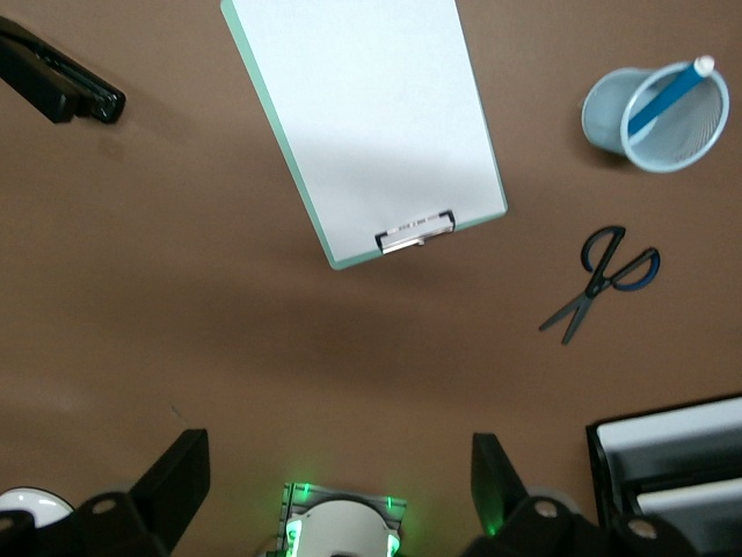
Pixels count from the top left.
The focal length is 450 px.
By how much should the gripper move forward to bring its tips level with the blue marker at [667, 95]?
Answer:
24.8 centimeters.
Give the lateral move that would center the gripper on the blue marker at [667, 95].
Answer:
Right 27.1 centimeters.
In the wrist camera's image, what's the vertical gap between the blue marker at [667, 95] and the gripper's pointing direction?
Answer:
Up 19.4 centimeters.
